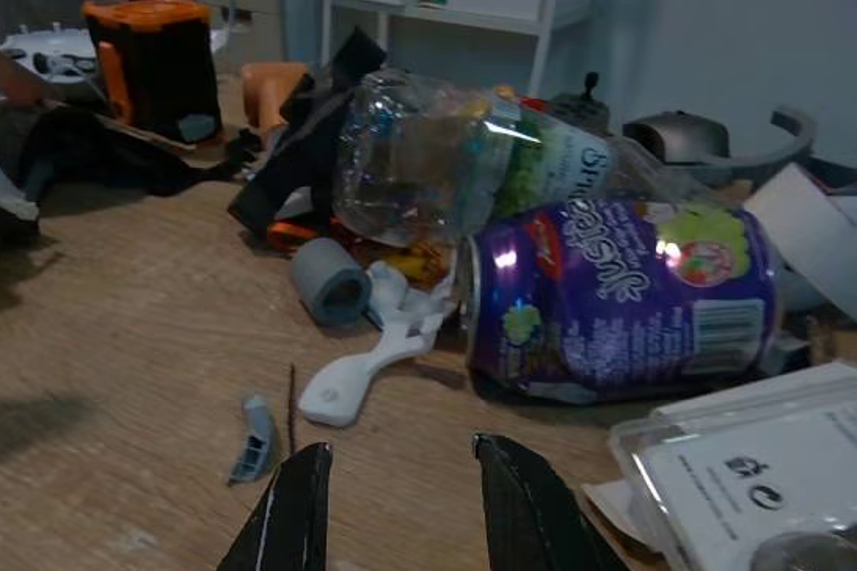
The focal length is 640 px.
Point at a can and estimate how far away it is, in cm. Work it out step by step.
Pixel: (617, 297)
Endpoints: (467, 311), (778, 284)
Span in pixels = sqrt((778 - 467)^2 + (311 - 284)^2) = 312 px
Real span: about 10.2 cm
Distance = focal length * real span / span in pixels = 640 * 10.2 / 312 = 20.9 cm
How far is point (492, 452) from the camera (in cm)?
9.8
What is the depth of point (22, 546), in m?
0.190
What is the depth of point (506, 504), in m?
0.092
